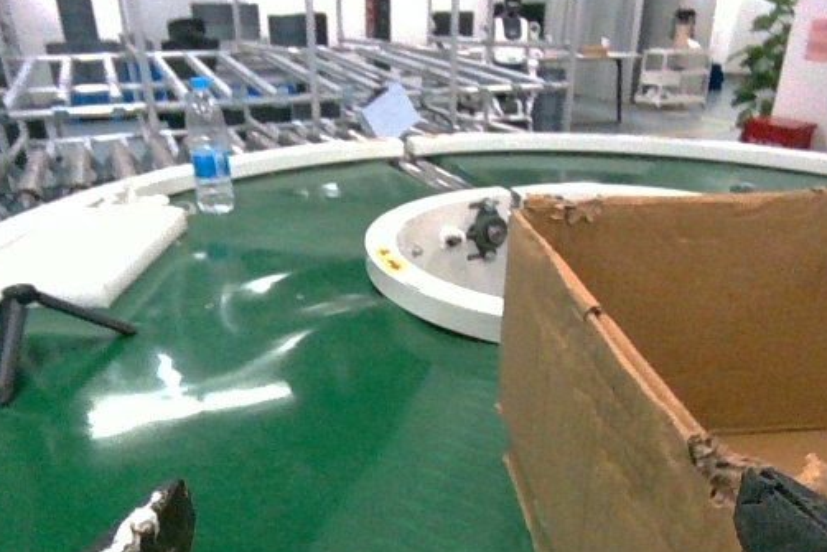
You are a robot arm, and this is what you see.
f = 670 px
How much do the fingers need to go left or right to get in line with the green conveyor belt at [284, 481] in centimetres?
10.6 to the left
Tell me how much farther the gripper must advance to line up with the green conveyor belt at [284, 481]. (Unit: centimetres) Digits only.
31.1
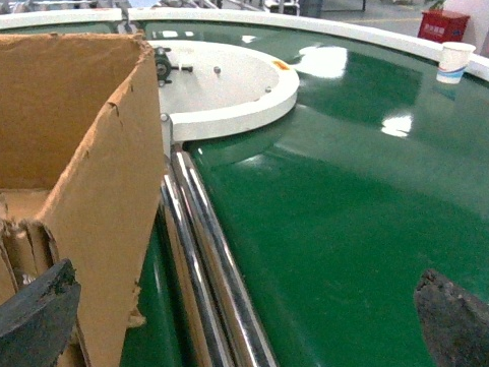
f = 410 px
How much do the fingers need to go left or right to get in line with the metal side rail at [207, 295] in centimetres?
1.4 to the left
Tell me how much farther the gripper must advance to line up with the metal side rail at [207, 295]. (Unit: centimetres) Digits only.
21.5
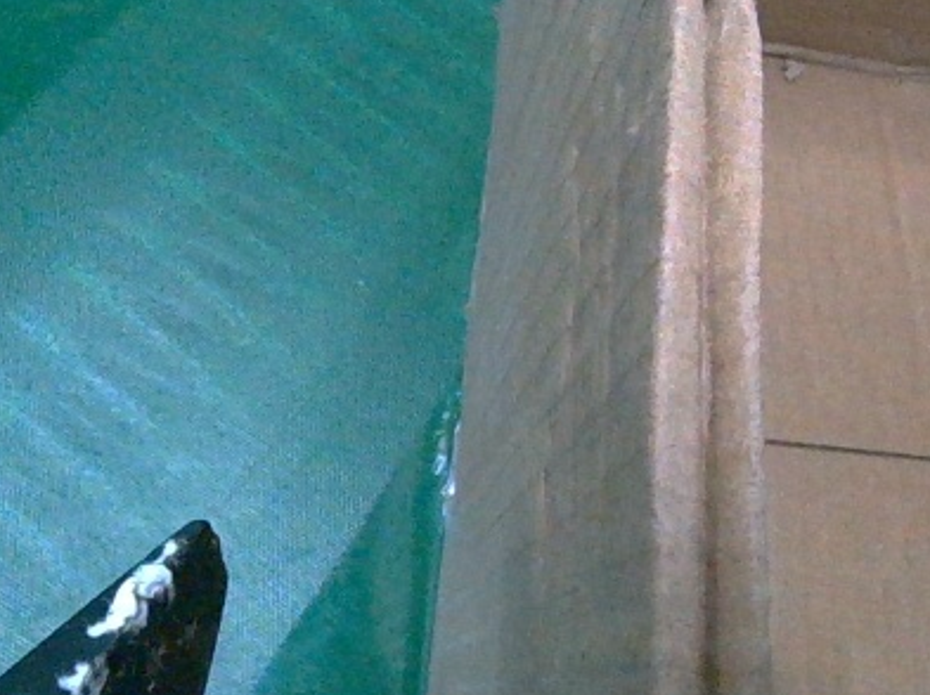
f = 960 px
How much do the fingers need to go left or right to get in line with the green belt at [53, 221] in centimetres?
14.8 to the left
Tell me how much farther the gripper must advance to line up with the green belt at [53, 221]. (Unit: centimetres) Digits only.
17.7
